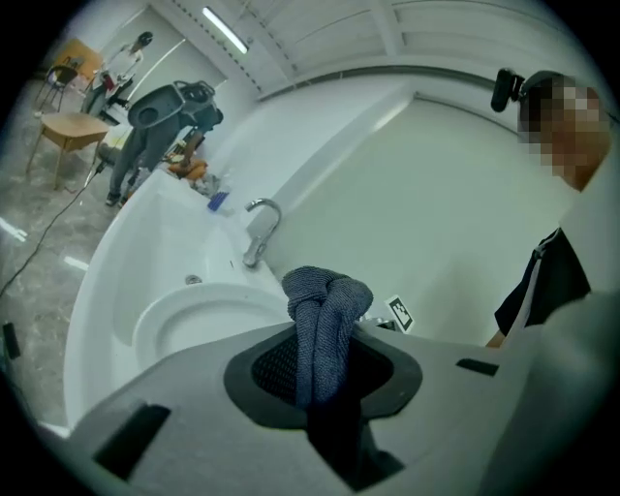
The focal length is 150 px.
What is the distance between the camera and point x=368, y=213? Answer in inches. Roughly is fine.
Roughly 26 in from the viewpoint.
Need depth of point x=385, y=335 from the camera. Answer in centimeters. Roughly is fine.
Roughly 8 cm.
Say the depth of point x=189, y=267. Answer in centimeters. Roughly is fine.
It's about 46 cm away.
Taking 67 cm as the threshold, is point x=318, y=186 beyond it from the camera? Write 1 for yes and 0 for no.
1
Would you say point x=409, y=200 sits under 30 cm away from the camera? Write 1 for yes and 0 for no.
0
